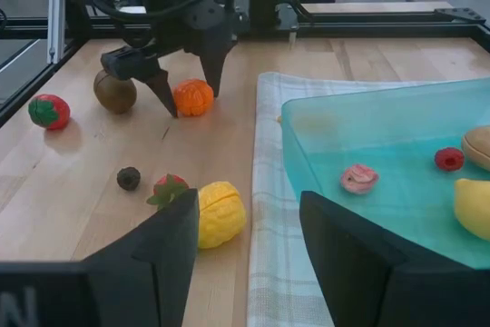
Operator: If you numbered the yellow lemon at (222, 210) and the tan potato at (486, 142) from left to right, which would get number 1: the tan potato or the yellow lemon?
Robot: The yellow lemon.
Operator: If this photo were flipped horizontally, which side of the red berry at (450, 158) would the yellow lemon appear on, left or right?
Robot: Right.
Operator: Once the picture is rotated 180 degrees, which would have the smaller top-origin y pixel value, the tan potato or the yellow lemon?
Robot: The yellow lemon.
